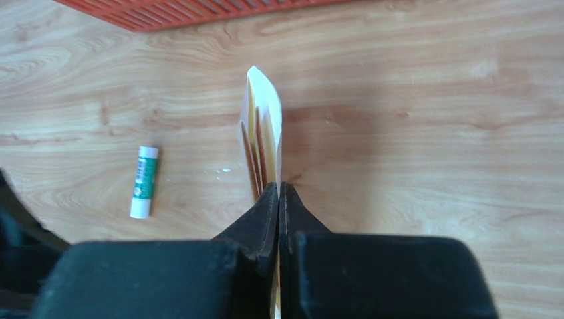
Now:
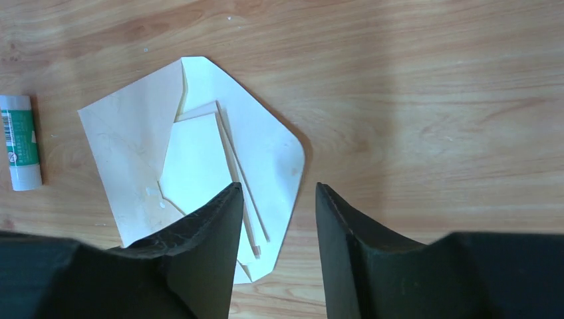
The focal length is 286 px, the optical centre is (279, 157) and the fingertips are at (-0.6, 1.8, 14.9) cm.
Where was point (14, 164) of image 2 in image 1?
[137, 197]
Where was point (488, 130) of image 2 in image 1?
[510, 227]
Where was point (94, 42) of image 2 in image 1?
[220, 120]
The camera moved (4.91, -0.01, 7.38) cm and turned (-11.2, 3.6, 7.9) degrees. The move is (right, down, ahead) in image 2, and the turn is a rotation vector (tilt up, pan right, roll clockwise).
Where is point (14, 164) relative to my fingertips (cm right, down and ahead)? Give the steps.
Match in image 1: (137, 197)
Lens distortion: small
With the camera's turn undone = (137, 197) rotated by (11.2, -3.6, -7.9) degrees = (119, 162)
Disparity in x = 119 − 14 = 105 px
Pixels from centre = 119 − 279 = -160 px
Depth = (focal length × move right − pixels from centre × move ahead) ÷ disparity = (286 × 4.91 − (-160) × 7.38) ÷ 105 = (1404.26 − (-1180.8)) ÷ 105 = 2585.06 ÷ 105 = 24.6 cm
Right of the camera ≈ -23.1 cm
Down from the camera ≈ 0.6 cm
From the fingertips = (right, down, depth) − fingertips = (-23.1, 0.6, 24.6) − (-0.6, 1.8, 14.9) = (-22.5, -1.2, 9.7) cm
Between the fingers? no
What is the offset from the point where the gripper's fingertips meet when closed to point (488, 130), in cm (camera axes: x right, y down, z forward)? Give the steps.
Match in image 1: (510, 227)
Lens distortion: small
With the camera's turn undone = (510, 227) rotated by (11.2, -3.6, -7.9) degrees = (481, 139)
Disparity in y = 139 − 130 = 9 px, too small to triangulate
Depth ≈ 14.1 cm
Right of the camera = (x − centre x) × depth ÷ focal length = (488 − 279) × 14.1 ÷ 286 = 10.3 cm
Down from the camera = (y − centre y) × depth ÷ focal length = (130 − 157) × 14.1 ÷ 286 = -1.3 cm
From the fingertips = (right, down, depth) − fingertips = (10.3, -1.3, 14.1) − (-0.6, 1.8, 14.9) = (10.9, -3.1, -0.8) cm
Between the fingers? no
